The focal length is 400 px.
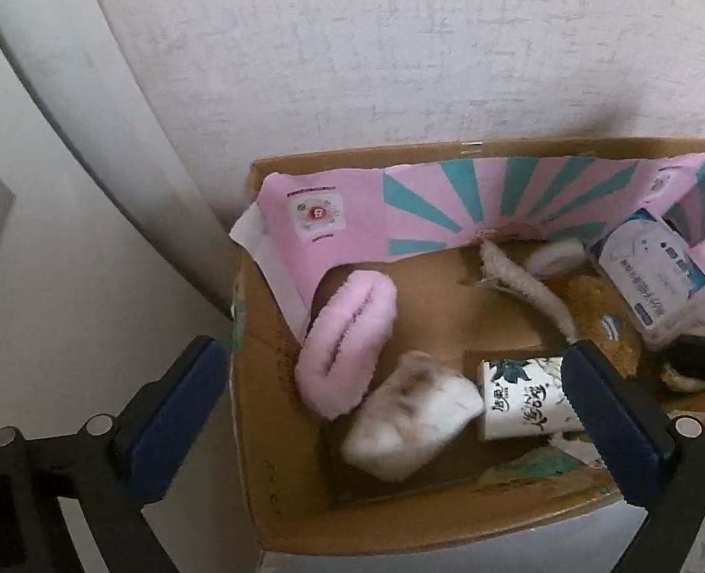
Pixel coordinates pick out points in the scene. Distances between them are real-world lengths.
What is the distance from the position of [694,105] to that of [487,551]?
12.18 inches

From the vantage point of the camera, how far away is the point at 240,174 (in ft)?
0.71

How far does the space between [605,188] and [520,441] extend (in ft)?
0.54

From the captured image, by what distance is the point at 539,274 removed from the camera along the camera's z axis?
24.1 centimetres

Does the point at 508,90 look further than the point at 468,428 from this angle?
No

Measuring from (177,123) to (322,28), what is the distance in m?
0.09

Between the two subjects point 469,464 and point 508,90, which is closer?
point 508,90

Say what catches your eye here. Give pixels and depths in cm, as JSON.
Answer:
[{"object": "open cardboard box", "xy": [461, 539], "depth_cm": 11.4}, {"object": "printed tissue pack", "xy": [519, 399], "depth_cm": 20.7}]

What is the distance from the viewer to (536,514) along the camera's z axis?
11.3 cm

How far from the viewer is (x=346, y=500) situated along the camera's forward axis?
8.65 inches

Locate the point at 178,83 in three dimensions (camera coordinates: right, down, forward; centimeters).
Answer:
(-8.5, -9.2, 15.8)

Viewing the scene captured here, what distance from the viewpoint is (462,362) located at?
0.25 m

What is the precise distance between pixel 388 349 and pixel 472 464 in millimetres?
92

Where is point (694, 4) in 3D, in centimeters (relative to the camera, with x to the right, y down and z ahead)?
(16.9, -13.7, 10.4)

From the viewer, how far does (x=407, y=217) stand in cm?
22.8

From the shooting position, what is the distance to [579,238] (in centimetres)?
24.0

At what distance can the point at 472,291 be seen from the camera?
26.2cm
